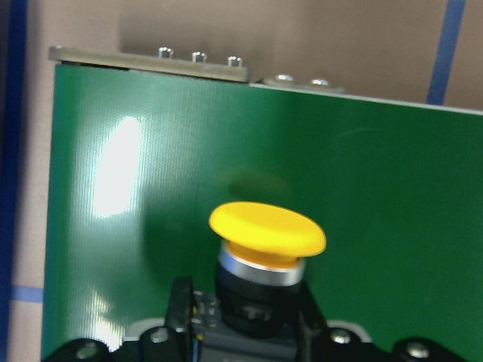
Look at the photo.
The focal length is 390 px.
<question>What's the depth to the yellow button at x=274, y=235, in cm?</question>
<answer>14 centimetres.</answer>
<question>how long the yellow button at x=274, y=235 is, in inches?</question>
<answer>2 inches.</answer>
